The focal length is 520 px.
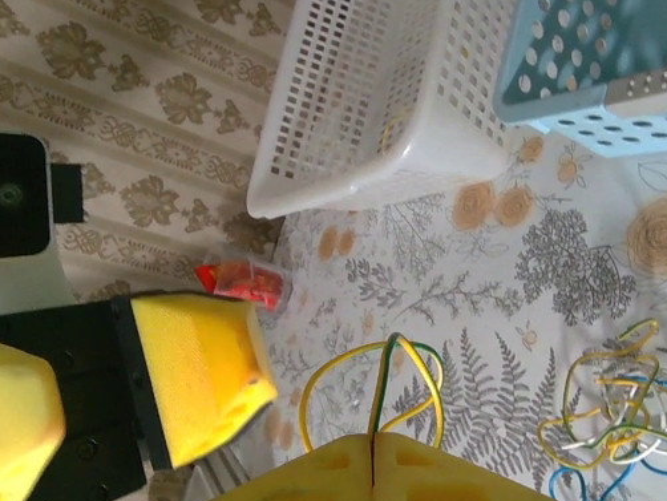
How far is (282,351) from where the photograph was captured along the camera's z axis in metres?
0.583

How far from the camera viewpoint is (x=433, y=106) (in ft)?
0.883

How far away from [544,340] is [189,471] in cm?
61.4

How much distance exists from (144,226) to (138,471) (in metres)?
0.549

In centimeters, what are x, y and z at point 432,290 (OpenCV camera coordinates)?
(7.5, 3.0, 38.6)

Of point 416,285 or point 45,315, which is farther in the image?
point 416,285

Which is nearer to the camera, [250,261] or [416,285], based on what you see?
[416,285]

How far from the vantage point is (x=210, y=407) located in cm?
15.0

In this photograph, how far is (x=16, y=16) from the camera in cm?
60.8

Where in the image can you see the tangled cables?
(634, 413)

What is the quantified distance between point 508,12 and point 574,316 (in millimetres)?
202

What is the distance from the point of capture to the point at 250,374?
0.451 ft

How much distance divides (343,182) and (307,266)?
27.8 cm

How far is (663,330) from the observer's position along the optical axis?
23.1cm

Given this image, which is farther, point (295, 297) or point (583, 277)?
point (295, 297)

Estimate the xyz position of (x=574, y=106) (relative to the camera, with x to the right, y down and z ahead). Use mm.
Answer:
(100, -59, 209)

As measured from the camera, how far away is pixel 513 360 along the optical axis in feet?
0.991

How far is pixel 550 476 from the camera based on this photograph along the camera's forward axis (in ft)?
0.851
